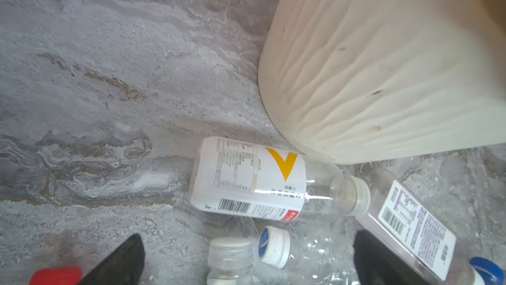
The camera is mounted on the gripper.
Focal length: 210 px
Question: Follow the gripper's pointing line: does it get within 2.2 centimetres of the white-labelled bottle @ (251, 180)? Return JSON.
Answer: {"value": false}

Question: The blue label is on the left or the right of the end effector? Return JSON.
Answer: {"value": "right"}

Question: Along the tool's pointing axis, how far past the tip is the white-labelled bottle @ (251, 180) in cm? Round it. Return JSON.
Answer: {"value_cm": 8}

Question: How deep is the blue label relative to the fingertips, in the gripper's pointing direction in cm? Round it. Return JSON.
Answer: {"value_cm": 8}

